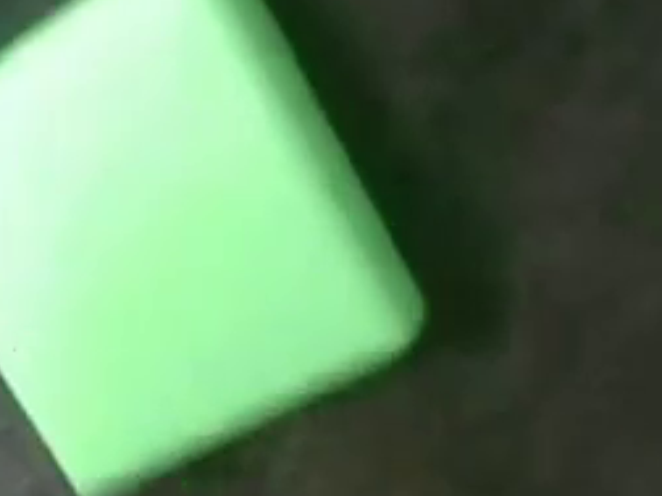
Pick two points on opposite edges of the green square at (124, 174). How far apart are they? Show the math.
Actual size ≈ 4.2 cm
Endpoints: (36, 30), (272, 415)
Size in the image = √((272 − 36)² + (415 − 30)²) = 452 px
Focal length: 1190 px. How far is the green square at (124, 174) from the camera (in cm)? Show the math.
Depth = focal length × actual size ÷ size in the image = 1190 × 4.2 ÷ 452 = 11.1 cm
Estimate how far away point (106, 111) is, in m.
0.110
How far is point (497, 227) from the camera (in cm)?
11.0
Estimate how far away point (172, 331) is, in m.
0.117
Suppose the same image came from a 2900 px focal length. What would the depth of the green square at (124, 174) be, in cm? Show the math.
Depth = focal length × actual size ÷ size in the image = 2900 × 4.2 ÷ 452 = 26.9 cm
